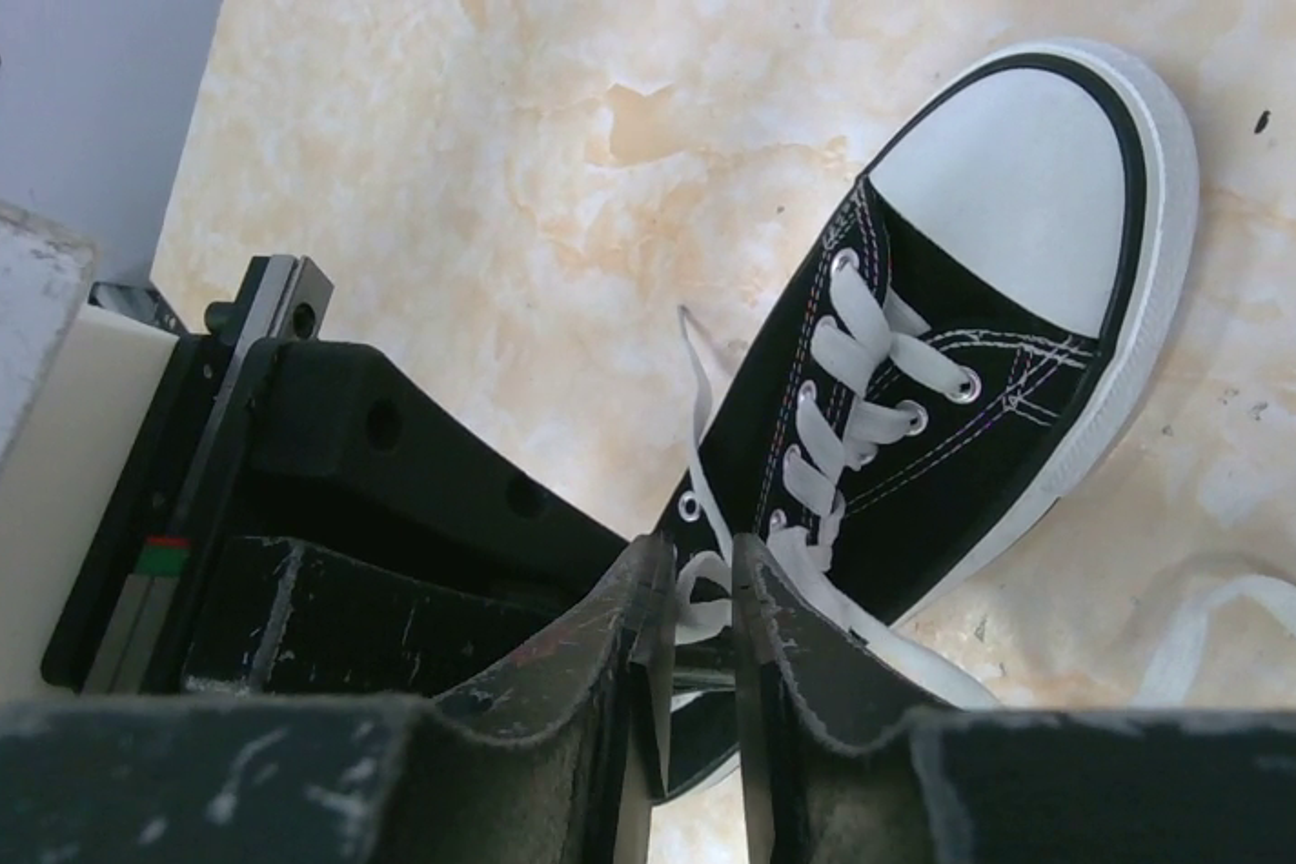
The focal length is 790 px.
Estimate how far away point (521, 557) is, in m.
0.135
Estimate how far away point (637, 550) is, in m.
0.132
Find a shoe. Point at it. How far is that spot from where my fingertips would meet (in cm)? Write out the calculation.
Where the fingertips would meet: pixel (698, 550), depth: about 14.9 cm
Shoe: pixel (941, 381), depth: about 18.8 cm
Ahead = object depth - fingertip depth = 18.8 - 14.9 = 3.9 cm
Right of the fingertips: about 5.7 cm
Down from the fingertips: about -3.5 cm
Distance = sqrt(ahead^2 + right^2 + down^2) = sqrt(3.9^2 + 5.7^2 + (-3.5)^2) = 7.7 cm
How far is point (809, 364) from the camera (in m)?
0.204
